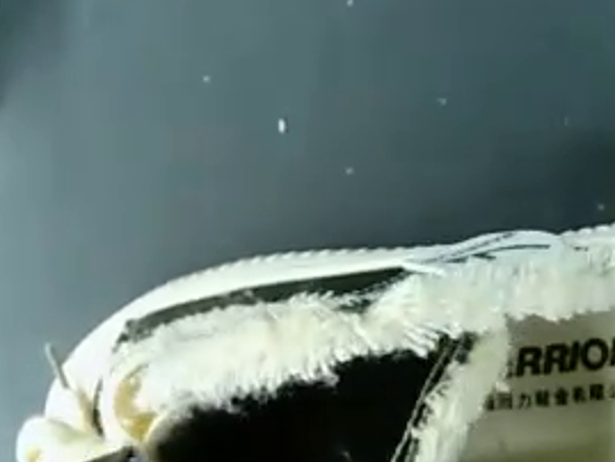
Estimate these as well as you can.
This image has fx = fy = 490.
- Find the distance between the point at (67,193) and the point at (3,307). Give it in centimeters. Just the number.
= 9.0
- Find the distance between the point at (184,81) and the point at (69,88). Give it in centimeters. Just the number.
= 8.0
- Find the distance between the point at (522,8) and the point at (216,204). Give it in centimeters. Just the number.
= 13.9
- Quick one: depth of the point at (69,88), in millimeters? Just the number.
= 229
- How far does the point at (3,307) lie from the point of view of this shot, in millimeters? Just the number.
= 244
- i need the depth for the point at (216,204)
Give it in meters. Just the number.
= 0.188
